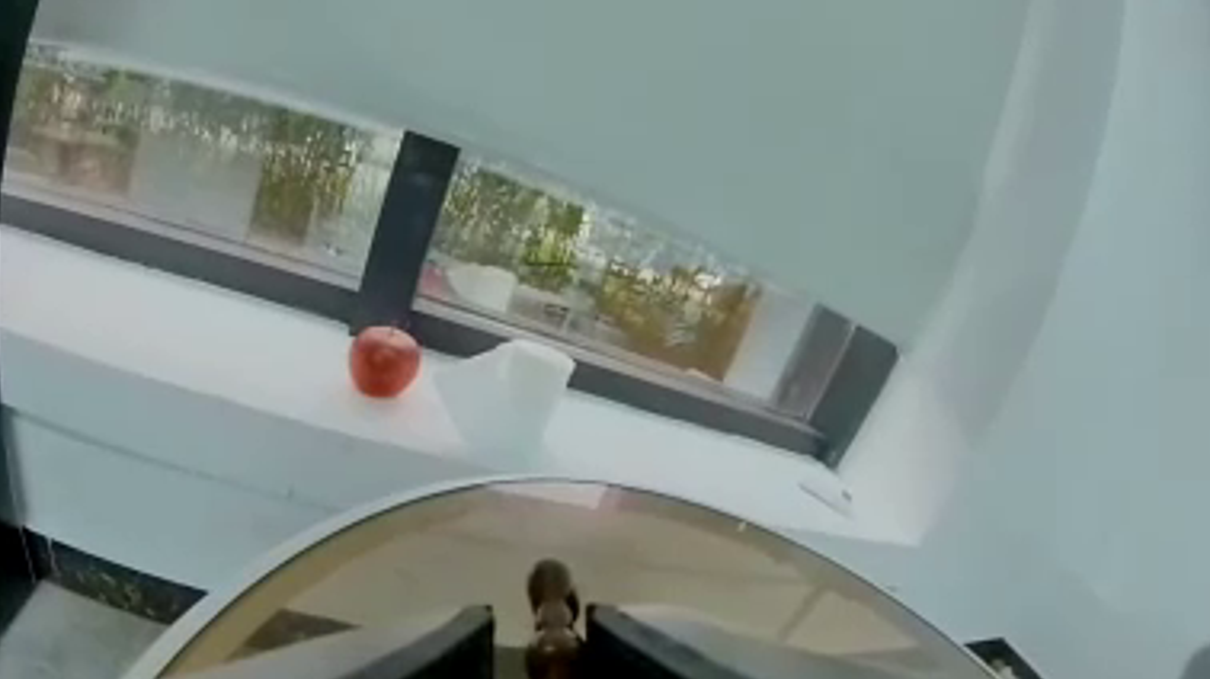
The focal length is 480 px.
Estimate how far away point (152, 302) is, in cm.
50.3
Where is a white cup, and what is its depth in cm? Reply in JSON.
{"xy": [513, 389], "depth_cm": 53.6}
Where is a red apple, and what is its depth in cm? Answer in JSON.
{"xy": [382, 360], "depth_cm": 50.5}
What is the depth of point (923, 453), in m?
0.73
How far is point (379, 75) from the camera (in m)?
0.48
